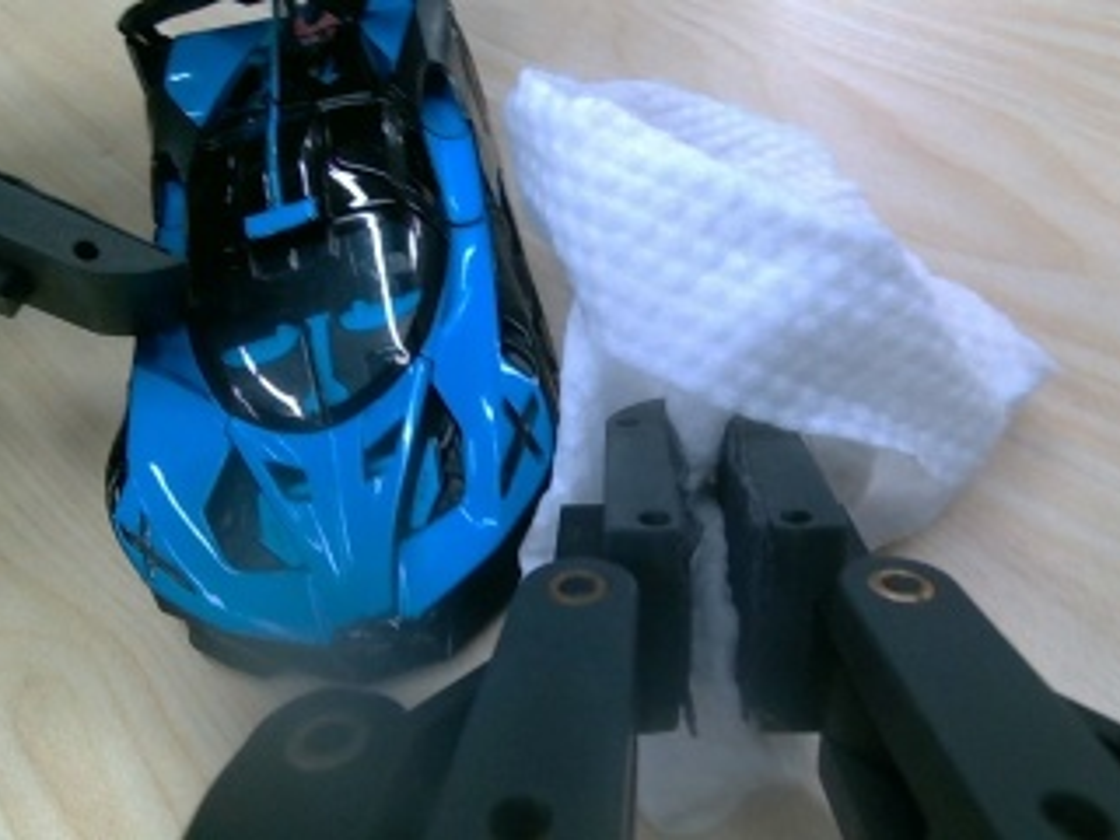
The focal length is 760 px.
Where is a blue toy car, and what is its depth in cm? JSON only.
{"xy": [334, 446], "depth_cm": 10.9}
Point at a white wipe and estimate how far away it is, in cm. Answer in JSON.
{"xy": [757, 309], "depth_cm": 8.3}
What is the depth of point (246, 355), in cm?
11.7
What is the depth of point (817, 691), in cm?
7.0
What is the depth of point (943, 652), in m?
0.055
